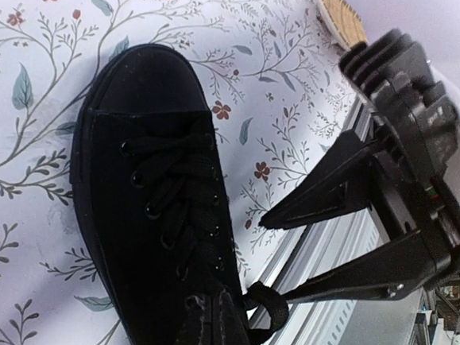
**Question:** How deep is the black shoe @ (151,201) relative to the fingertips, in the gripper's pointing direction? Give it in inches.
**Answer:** Approx. 1.7 inches.

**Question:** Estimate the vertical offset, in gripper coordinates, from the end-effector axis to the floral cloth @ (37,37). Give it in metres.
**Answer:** It's 0.103 metres up in the gripper's frame.

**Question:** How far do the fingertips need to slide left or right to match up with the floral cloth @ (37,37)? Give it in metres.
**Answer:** Probably 0.118 metres to the left.

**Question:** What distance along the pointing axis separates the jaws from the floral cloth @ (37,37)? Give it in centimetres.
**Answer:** Approx. 10.4 centimetres.

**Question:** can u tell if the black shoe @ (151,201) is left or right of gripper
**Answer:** The black shoe @ (151,201)? left.

